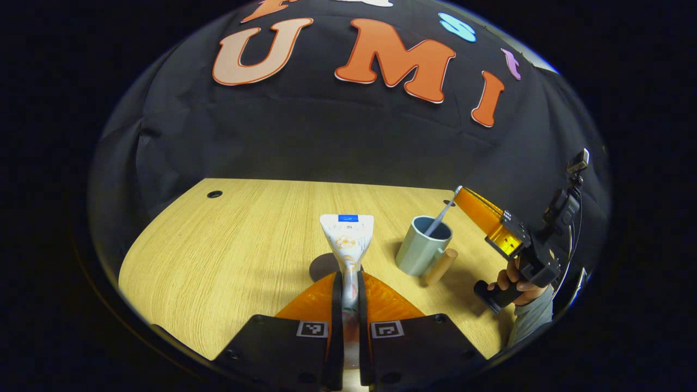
The wooden handle at column 440, row 267 is at a depth of 24 centimeters.
Between point column 350, row 111 and the desktop at column 228, row 245, the distance is 53 centimeters.
Between the desktop at column 228, row 245 and point column 292, row 314, the nearer to the camera turns out to be point column 292, row 314.
